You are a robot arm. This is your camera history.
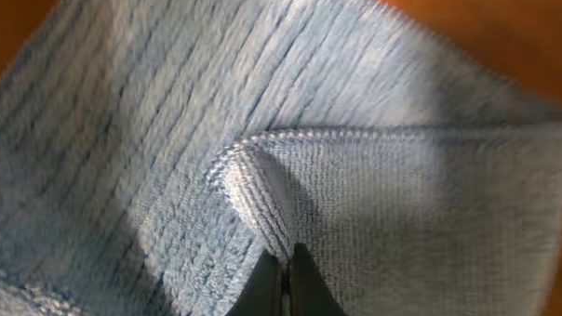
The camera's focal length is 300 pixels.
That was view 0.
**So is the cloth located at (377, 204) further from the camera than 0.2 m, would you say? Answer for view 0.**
no

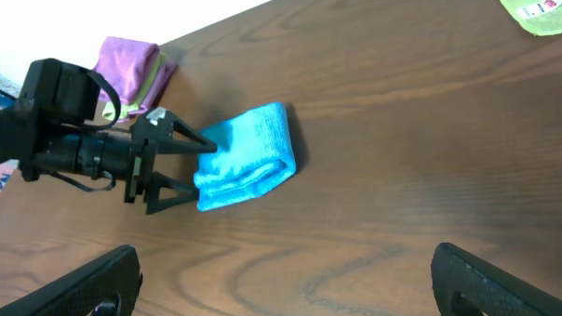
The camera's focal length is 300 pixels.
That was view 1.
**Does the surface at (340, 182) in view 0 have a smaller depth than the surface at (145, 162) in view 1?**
yes

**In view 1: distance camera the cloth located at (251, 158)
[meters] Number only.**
0.383

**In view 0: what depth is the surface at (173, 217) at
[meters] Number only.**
0.102

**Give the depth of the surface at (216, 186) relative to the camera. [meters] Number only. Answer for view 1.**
0.404

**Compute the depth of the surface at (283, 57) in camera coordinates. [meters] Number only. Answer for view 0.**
0.102

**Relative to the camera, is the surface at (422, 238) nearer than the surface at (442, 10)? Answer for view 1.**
yes

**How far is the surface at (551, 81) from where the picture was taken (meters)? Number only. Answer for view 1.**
0.305

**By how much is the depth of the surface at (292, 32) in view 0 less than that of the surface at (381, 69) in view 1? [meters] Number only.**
0.313

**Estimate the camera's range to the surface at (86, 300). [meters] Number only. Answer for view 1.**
0.071

